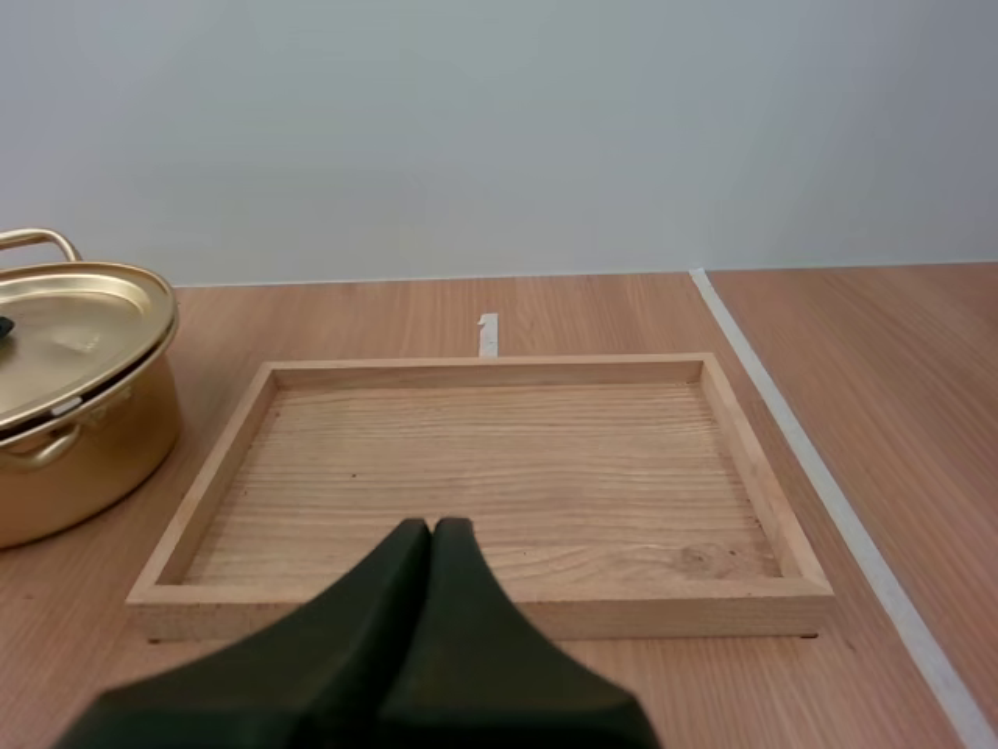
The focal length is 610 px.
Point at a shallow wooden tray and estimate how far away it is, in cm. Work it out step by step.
Position in the image: (615, 482)
Endpoints: (181, 504), (781, 493)
Size in pixels = √((781 - 181)² + (504 - 493)²) = 600 px
Real size ≈ 25.8 cm
Distance from the camera = focal length × real size / size in pixels = 610 × 25.8 / 600 = 26.2 cm
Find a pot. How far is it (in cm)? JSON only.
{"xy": [88, 394], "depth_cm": 25.1}
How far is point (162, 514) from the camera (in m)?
0.29
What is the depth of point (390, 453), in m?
0.31
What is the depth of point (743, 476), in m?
0.28
